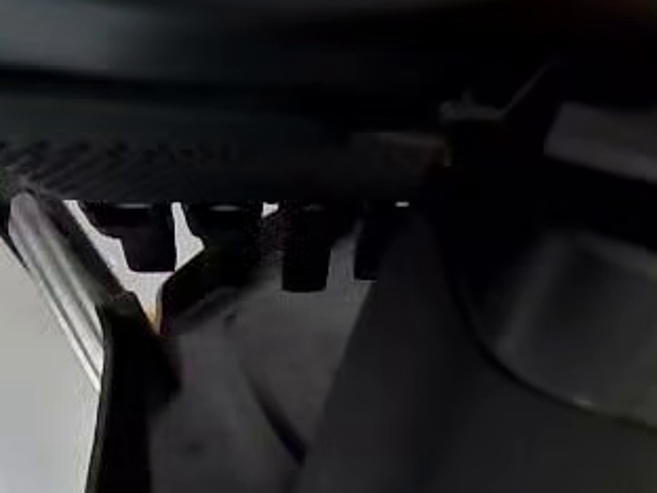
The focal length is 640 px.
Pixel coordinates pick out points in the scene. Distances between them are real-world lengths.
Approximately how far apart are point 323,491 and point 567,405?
3.3 centimetres

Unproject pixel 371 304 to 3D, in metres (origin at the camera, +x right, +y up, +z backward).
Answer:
(0.005, -0.007, -0.071)

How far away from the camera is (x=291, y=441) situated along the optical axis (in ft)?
0.41

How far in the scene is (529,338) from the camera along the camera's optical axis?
0.184ft

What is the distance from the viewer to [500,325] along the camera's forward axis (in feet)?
0.18

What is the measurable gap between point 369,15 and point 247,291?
117mm

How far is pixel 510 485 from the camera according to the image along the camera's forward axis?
0.06 m

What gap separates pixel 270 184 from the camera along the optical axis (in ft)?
0.26

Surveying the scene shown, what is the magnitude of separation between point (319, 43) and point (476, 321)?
2.7cm

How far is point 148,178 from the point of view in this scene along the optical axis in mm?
78

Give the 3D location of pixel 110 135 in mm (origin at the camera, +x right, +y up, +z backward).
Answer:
(-22, 11, -64)

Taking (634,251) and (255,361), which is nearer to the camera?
(634,251)

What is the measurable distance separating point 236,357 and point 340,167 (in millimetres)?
86

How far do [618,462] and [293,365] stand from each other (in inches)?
3.46

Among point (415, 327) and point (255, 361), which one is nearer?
point (415, 327)

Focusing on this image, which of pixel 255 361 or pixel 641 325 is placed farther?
pixel 255 361

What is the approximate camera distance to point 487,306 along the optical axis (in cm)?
5.7

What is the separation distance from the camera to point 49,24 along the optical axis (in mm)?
51

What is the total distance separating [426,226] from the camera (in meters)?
0.06

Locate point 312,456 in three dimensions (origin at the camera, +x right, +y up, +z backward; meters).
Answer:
(-0.002, -0.027, -0.080)

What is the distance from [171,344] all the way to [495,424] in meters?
0.11
